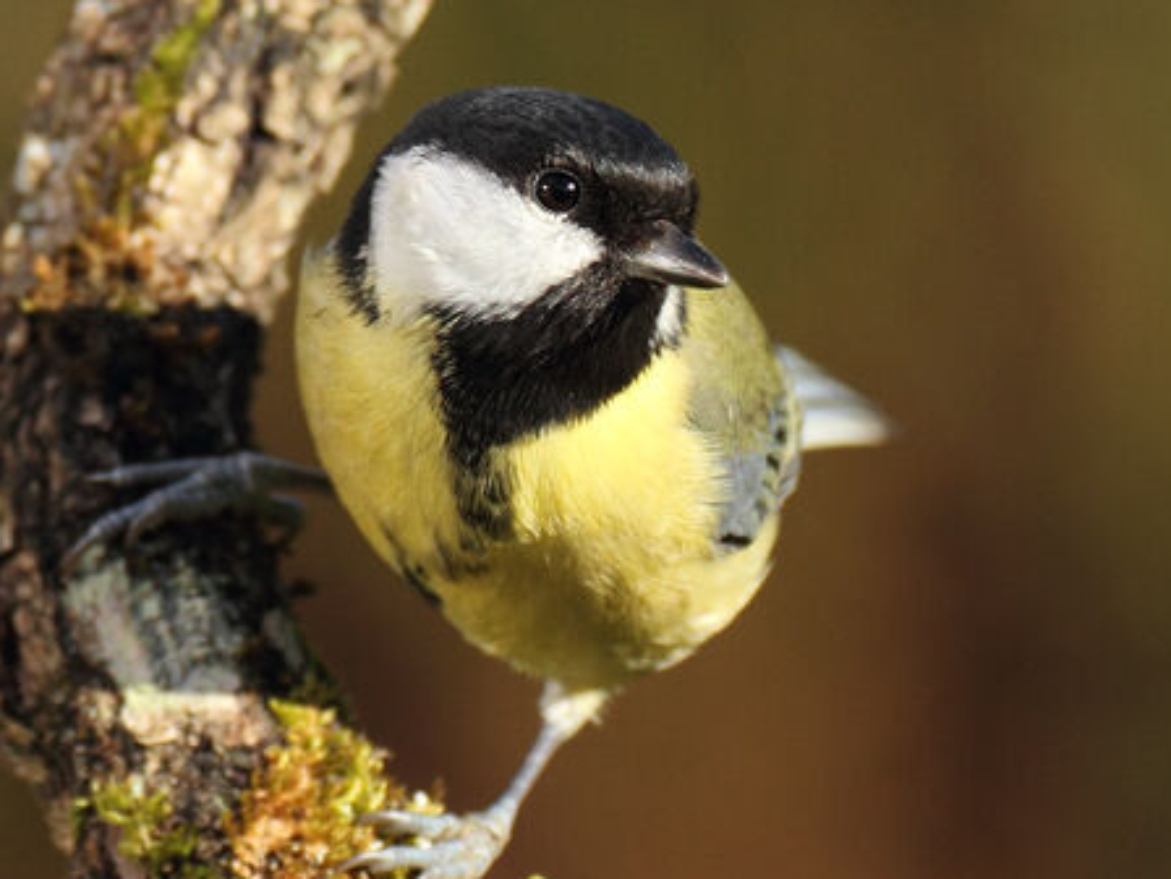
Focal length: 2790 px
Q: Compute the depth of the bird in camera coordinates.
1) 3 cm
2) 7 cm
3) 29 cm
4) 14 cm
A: 3) 29 cm
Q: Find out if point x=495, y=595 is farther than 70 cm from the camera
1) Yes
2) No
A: 2) No
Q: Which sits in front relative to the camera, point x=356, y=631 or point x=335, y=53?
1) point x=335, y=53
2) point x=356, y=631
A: 1) point x=335, y=53
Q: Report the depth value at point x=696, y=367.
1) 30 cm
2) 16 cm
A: 1) 30 cm
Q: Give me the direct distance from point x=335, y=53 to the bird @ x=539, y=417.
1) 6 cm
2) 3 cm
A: 1) 6 cm
